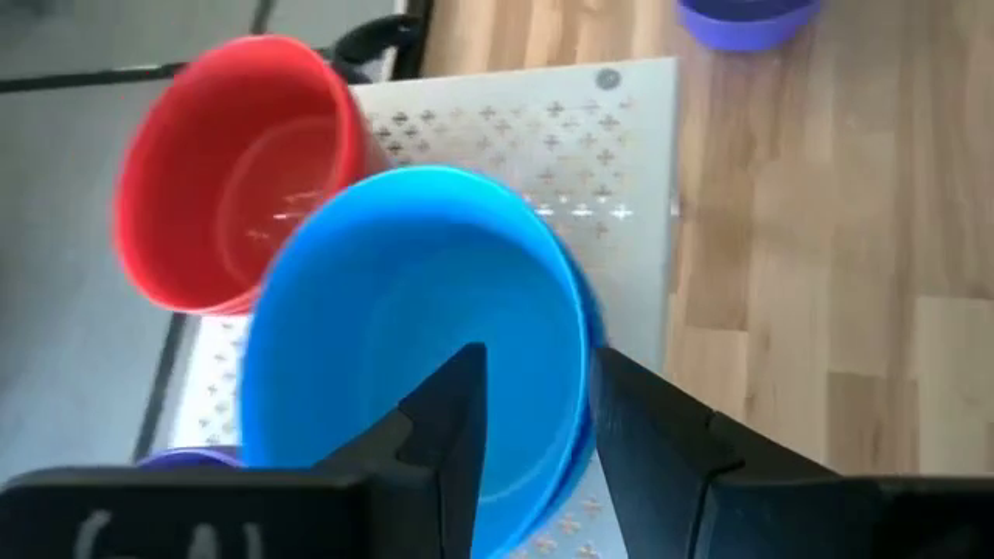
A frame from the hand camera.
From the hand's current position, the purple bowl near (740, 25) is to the right.
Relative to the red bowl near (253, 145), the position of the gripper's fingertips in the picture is lower.
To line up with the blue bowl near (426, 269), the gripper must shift left.
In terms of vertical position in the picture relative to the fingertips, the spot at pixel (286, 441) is further down.
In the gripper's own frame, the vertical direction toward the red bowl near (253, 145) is up.
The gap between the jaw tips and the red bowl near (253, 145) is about 19.9 centimetres.
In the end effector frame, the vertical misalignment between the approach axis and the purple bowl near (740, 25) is 10.1 centimetres up.
